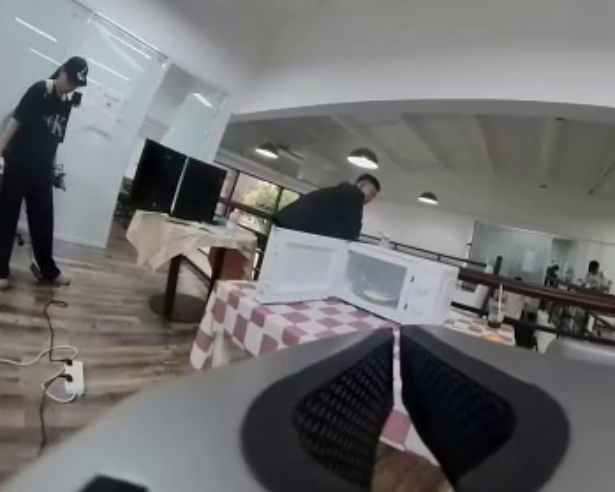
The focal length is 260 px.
The estimated depth of the surface at <580, 23> from the camera is 29.7 inches.
The distance between the camera and the surface at <483, 16> comes out to 50.1 inches.
Measured from the camera, the surface at <333, 427> is 3.0 inches away.
In this photo, of the surface at <455, 369> and the surface at <335, 18>, the one closer to the camera is the surface at <455, 369>.
In this image, the depth of the surface at <587, 115> is roughly 34.3 inches.
The distance between the lens and the surface at <459, 0> is 55.8 inches.
